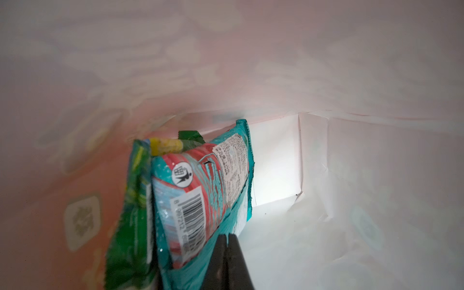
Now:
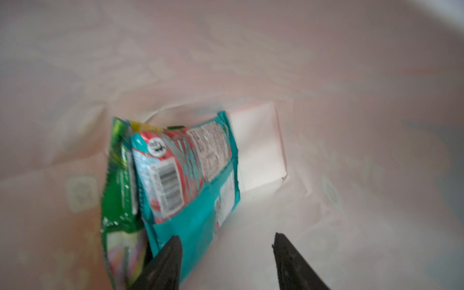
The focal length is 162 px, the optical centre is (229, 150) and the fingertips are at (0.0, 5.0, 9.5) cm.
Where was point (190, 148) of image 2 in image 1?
[217, 172]
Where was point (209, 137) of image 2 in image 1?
[233, 154]
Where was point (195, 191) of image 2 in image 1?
[217, 221]
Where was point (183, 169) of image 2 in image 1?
[209, 199]
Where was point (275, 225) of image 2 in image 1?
[291, 251]
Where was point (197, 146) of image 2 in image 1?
[223, 168]
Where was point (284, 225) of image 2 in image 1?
[301, 253]
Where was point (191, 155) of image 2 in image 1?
[217, 180]
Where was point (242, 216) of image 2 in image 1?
[253, 235]
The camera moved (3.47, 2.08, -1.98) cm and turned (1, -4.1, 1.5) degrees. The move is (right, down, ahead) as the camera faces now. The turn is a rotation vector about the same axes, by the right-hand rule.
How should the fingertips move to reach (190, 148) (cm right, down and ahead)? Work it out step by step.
Match in image 1: (217, 172)
Lens distortion: small
With the camera's turn undone = (217, 172) rotated by (-1, 4.1, -1.5) degrees = (229, 175)
Parallax in x = 229 - 190 = 39 px
Pixels from centre = 229 - 229 = 0 px
Depth = (focal length · move right - pixels from centre · move ahead) / parallax = (162 · 3.47 - 0 · (-1.98)) / 39 = (562.14 - 0) / 39 = 562.14 / 39 = 14.4 cm
Right of the camera = (x - centre x) · depth / focal length = (190 - 229) · 14.4 / 162 = -3.5 cm
Down from the camera = (y - centre y) · depth / focal length = (148 - 150) · 14.4 / 162 = -0.2 cm
From the fingertips = (right, down, depth) - fingertips = (-3.5, -0.2, 14.4) - (0.0, 5.0, 9.5) = (-3.5, -5.2, 4.9) cm
Is that point where the fingertips would close? no
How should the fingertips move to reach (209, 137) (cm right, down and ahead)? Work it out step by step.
Match in image 1: (233, 154)
Lens distortion: small
With the camera's turn undone = (233, 154) rotated by (-1, 4.1, -1.5) degrees = (245, 157)
Parallax in x = 245 - 209 = 36 px
Pixels from centre = 245 - 229 = 16 px
Depth = (focal length · move right - pixels from centre · move ahead) / parallax = (162 · 3.47 - 16 · (-1.98)) / 36 = (562.14 - (-31.68)) / 36 = 593.82 / 36 = 16.5 cm
Right of the camera = (x - centre x) · depth / focal length = (209 - 229) · 16.5 / 162 = -2.0 cm
Down from the camera = (y - centre y) · depth / focal length = (137 - 150) · 16.5 / 162 = -1.3 cm
From the fingertips = (right, down, depth) - fingertips = (-2.0, -1.3, 16.5) - (0.0, 5.0, 9.5) = (-2.0, -6.3, 7.0) cm
Is that point where the fingertips would close? no
